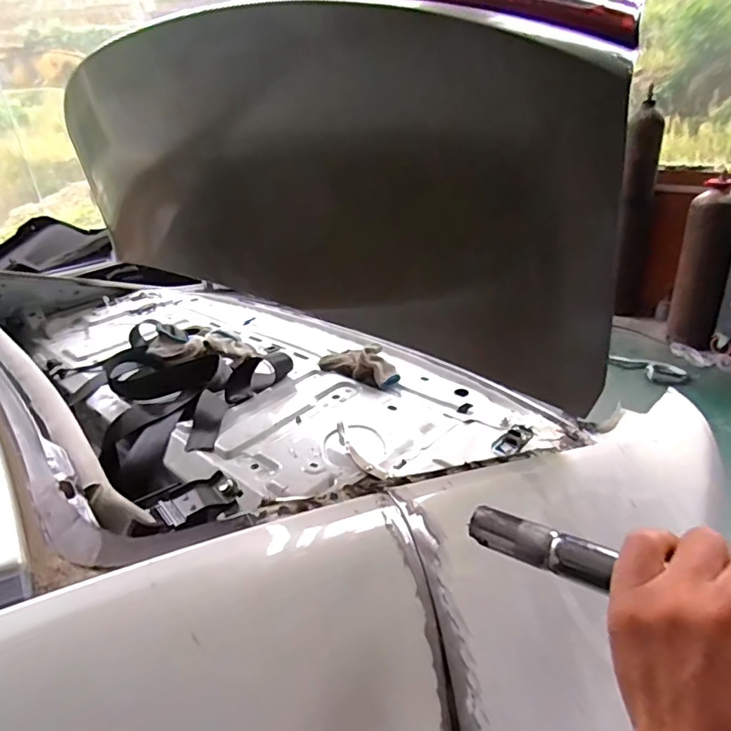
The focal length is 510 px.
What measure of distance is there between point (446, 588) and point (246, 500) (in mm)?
355

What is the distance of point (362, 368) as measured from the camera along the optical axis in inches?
32.73

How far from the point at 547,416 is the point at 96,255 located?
2526 mm

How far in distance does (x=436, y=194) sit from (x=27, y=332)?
1081 millimetres

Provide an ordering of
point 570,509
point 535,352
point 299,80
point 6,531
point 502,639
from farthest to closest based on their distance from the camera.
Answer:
point 299,80 > point 535,352 > point 570,509 > point 502,639 > point 6,531

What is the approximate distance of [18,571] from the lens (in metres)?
0.244

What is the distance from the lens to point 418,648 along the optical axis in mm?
327

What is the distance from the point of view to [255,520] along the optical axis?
1.076 ft

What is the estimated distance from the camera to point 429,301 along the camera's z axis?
64.6 centimetres

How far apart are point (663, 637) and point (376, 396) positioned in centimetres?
60.6

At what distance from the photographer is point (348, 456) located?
2.178ft

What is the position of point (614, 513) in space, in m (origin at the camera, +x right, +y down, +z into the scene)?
(0.271, 0.161, 0.559)

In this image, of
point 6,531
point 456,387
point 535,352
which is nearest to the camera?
point 6,531

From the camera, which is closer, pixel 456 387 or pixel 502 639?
pixel 502 639

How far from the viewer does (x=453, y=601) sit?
354mm

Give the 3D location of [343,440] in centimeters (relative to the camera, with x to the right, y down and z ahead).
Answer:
(-3.0, 10.1, 69.5)

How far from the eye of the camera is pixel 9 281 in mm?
1184

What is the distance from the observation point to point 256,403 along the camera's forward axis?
82.8 centimetres

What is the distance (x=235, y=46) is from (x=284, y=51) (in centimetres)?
71.3

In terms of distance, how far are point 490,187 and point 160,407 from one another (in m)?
0.617

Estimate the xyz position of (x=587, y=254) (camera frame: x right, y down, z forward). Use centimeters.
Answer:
(21.7, -10.9, 50.1)

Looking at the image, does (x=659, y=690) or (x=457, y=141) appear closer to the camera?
(x=659, y=690)

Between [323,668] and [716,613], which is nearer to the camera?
[716,613]
